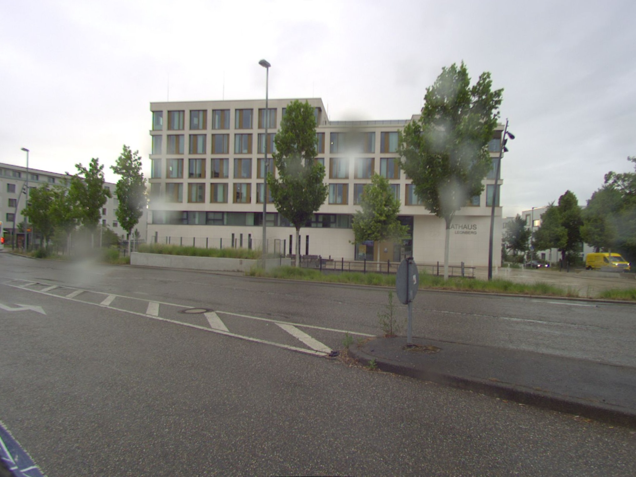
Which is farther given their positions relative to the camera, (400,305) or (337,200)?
(337,200)

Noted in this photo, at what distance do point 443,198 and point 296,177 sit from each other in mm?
6462

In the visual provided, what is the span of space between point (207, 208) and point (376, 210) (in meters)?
32.3

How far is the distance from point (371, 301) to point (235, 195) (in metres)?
45.5

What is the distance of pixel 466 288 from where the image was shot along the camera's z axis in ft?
41.5

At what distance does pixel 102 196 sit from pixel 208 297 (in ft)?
76.1

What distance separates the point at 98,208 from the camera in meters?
29.2

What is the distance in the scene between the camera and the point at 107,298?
10889mm

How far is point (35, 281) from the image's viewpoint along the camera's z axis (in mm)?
15504

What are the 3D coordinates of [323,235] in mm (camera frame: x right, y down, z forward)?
(694, -352, 53137)

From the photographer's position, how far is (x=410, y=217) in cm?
5356

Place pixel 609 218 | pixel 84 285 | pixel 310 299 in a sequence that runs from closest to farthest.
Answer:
pixel 310 299, pixel 84 285, pixel 609 218

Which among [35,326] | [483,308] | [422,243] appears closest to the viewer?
[35,326]

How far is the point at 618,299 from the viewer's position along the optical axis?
10863 mm

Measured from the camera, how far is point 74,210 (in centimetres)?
3184

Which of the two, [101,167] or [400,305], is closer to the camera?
[400,305]

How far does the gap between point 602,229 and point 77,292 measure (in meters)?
39.0

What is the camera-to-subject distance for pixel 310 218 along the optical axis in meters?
18.5

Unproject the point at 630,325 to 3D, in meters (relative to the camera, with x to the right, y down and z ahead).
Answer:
(5.58, 1.50, 7.19)

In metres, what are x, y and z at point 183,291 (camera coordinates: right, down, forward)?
(-4.27, 1.65, 12.48)

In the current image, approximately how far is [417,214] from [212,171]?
27.9 meters

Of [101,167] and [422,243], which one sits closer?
[101,167]

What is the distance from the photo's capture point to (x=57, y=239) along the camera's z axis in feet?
192
